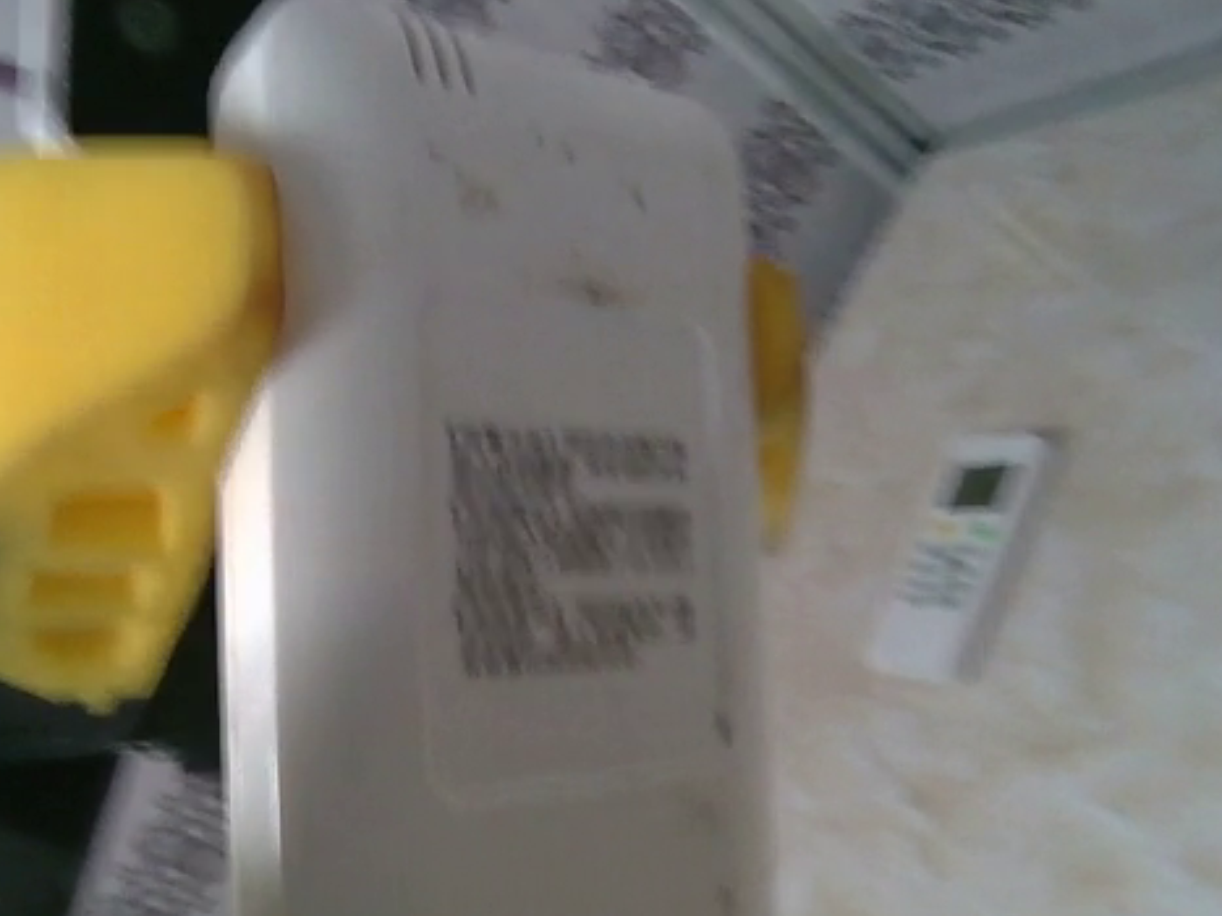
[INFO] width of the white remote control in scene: 5.4 cm
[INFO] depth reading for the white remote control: 49.9 cm
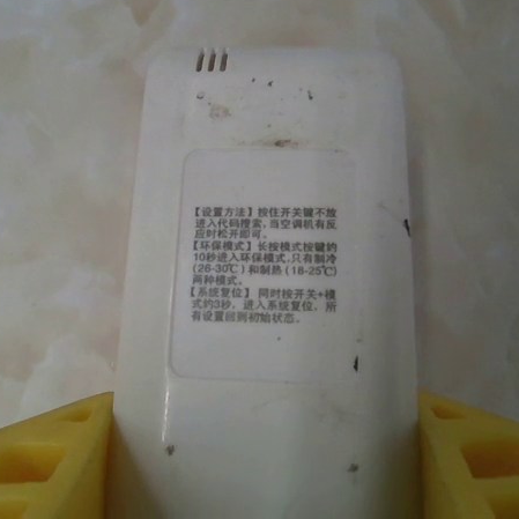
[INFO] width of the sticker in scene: 3.2 cm
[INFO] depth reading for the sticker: 8.1 cm
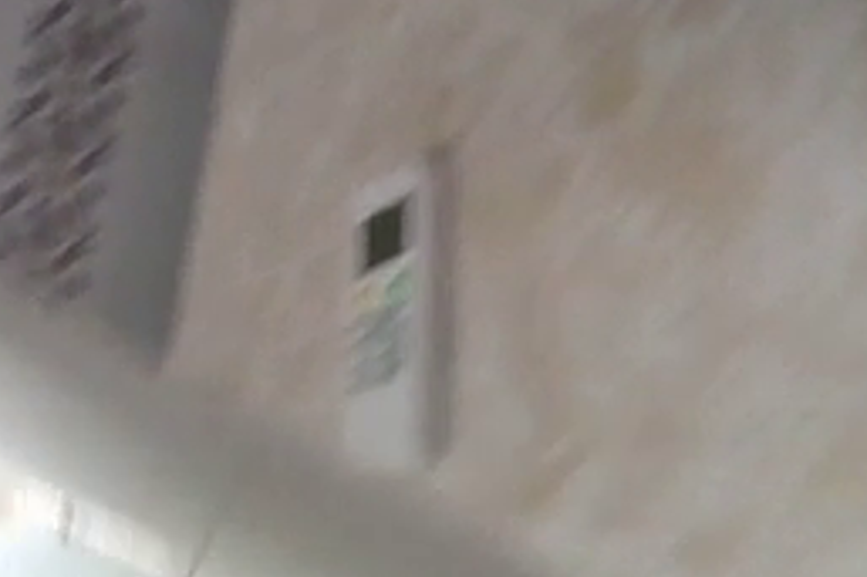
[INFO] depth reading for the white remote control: 55.3 cm
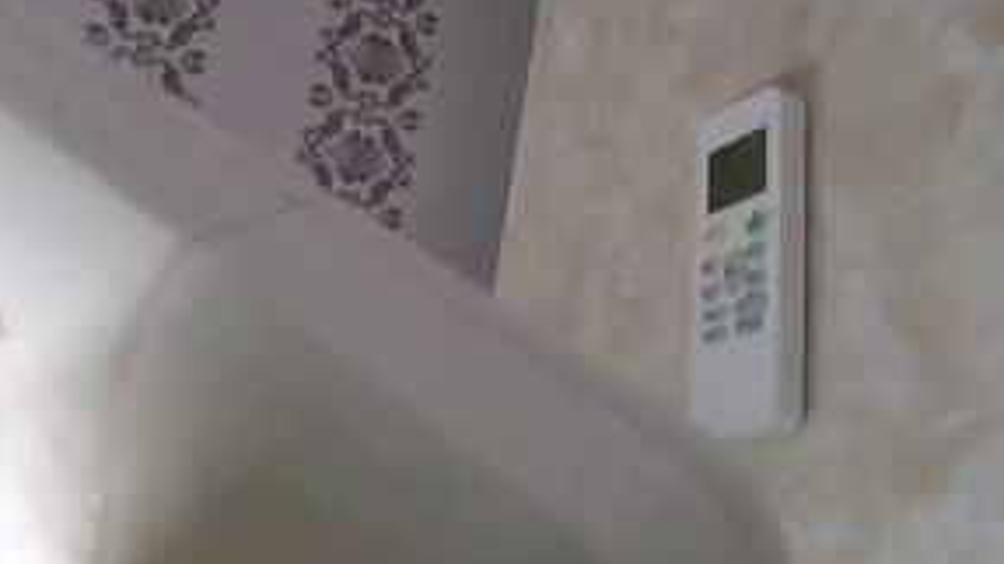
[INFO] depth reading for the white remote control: 51.2 cm
